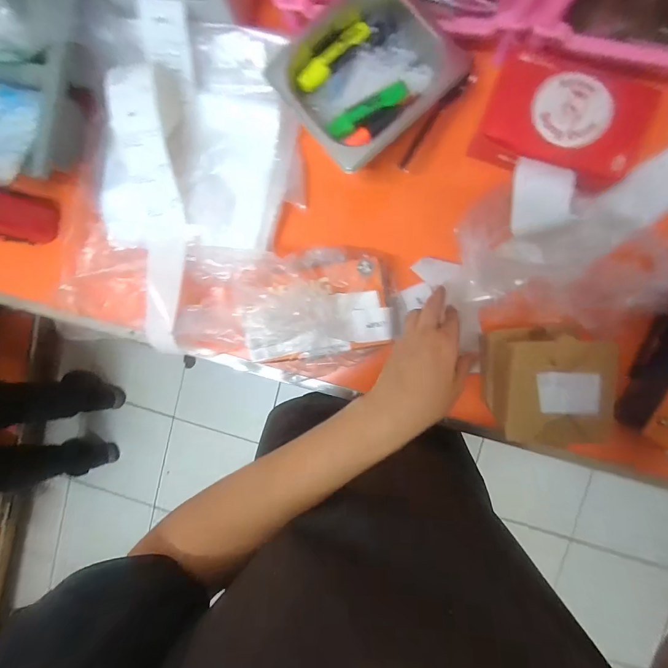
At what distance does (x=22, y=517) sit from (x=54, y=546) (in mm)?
213

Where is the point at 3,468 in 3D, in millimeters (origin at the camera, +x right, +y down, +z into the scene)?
(-1266, 517, 1375)

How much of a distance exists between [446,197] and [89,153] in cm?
52.3

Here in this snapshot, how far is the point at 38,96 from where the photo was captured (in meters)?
0.451

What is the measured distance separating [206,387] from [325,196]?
1187 millimetres

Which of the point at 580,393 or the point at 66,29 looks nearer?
the point at 580,393

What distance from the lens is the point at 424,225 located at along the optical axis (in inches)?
19.89

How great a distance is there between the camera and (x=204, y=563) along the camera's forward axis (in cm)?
27.4

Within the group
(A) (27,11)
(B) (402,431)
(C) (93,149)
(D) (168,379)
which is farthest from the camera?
(D) (168,379)

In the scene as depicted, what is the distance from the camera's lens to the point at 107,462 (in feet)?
4.732

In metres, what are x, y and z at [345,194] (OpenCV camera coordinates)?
(0.016, -0.198, 0.508)

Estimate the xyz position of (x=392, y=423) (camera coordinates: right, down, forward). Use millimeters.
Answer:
(52, 81, 322)

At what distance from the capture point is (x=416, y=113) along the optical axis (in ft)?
1.337

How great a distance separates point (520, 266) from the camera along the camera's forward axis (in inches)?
19.36

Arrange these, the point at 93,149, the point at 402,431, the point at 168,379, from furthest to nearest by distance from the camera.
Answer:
1. the point at 168,379
2. the point at 93,149
3. the point at 402,431

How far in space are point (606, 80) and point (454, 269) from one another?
263 mm

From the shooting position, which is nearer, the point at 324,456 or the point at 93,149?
the point at 324,456

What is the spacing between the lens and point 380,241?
0.522 m

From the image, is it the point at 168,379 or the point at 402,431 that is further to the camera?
the point at 168,379

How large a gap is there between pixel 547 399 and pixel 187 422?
143.5 cm

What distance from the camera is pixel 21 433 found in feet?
4.560

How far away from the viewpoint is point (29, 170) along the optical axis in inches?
17.96

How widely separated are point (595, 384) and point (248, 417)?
1424mm
